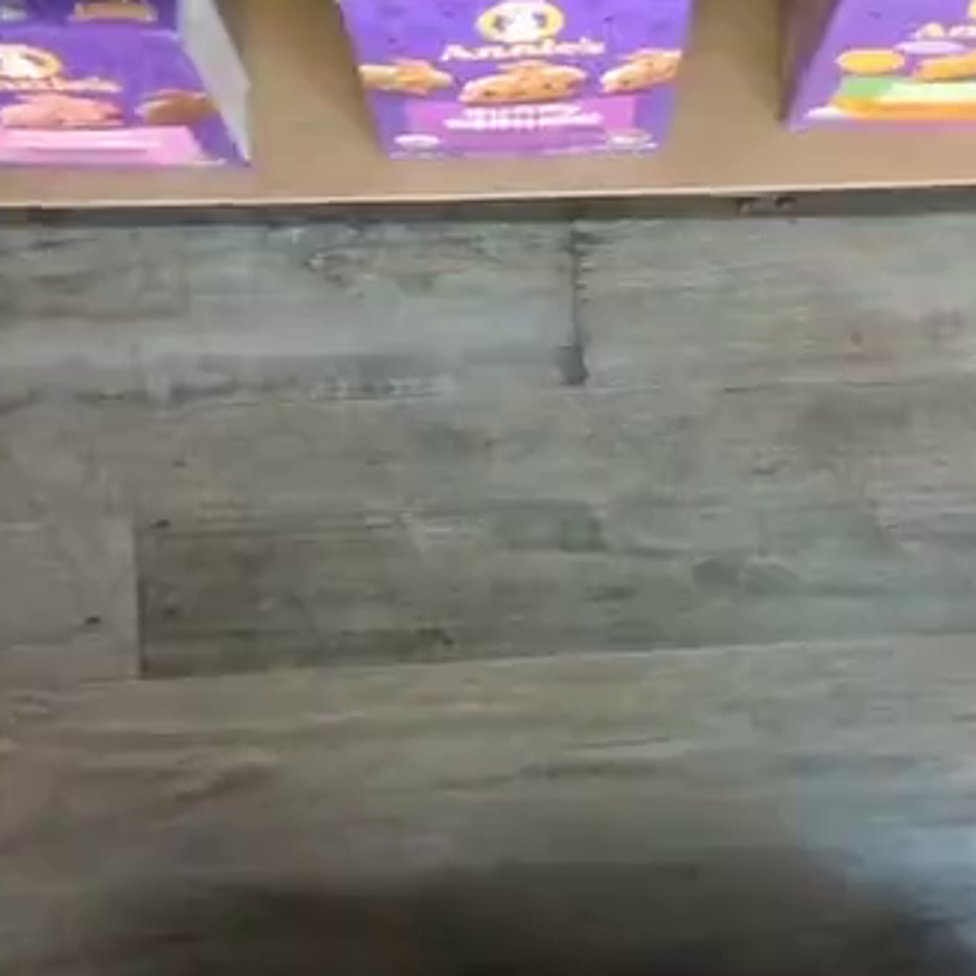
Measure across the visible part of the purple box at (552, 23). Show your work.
Actual span ≈ 13.7 cm
Endpoints: (347, 23), (687, 23)
Span in pixels = 687 − 347 = 340 px
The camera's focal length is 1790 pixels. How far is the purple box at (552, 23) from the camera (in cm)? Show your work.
Distance = focal length × actual span / span in pixels = 1790 × 13.7 / 340 = 72.1 cm
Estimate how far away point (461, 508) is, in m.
0.949
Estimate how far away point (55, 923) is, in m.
0.933
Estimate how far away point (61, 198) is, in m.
0.883
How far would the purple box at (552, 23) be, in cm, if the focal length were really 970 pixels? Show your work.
Distance = focal length × actual span / span in pixels = 970 × 13.7 / 340 = 39.1 cm
